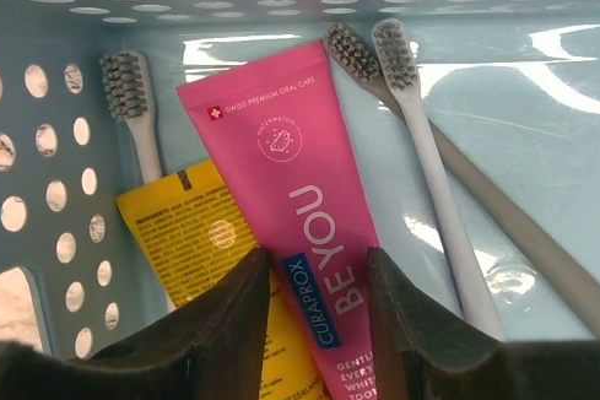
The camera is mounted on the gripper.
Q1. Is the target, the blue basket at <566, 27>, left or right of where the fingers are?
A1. right

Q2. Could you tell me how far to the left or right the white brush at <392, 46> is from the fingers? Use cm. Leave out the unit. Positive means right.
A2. +2.1

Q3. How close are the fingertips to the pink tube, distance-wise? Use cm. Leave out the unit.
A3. 4.6

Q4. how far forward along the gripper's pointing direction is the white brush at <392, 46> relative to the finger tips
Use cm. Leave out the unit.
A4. 4.0

